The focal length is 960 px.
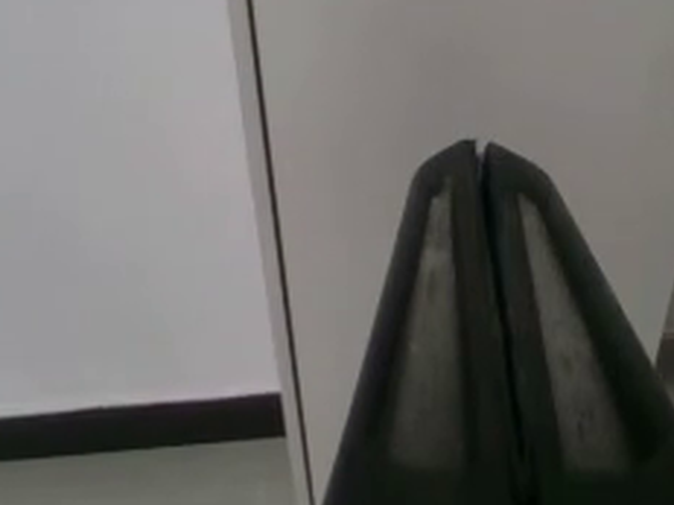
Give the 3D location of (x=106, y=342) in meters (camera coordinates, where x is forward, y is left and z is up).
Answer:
(0.909, 0.212, -0.083)

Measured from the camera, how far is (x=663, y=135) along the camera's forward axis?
18.29 inches

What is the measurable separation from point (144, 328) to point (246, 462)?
0.19m

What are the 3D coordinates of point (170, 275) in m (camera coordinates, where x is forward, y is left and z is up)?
(0.858, 0.146, -0.020)

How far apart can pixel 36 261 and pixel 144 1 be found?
26.9cm

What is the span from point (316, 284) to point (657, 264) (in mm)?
190

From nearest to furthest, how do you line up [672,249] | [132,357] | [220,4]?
[672,249] < [220,4] < [132,357]

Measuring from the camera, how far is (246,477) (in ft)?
3.21

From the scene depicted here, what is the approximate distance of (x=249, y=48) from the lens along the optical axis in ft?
1.33

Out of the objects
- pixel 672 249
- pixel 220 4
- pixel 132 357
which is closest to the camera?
pixel 672 249

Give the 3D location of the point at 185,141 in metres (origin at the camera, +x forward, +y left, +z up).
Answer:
(0.765, 0.119, 0.088)

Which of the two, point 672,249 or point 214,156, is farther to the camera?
point 214,156

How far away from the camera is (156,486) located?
97.6 cm

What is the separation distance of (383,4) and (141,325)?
21.98 inches

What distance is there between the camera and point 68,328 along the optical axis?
0.89 metres

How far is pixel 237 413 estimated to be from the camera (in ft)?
3.21

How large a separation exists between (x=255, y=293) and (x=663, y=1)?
21.05 inches

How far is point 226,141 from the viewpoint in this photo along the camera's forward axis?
76.5cm

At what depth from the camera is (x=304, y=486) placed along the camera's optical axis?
0.64 metres

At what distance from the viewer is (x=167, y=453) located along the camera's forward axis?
100.4cm

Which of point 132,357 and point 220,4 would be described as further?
point 132,357

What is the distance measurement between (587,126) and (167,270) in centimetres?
48.6
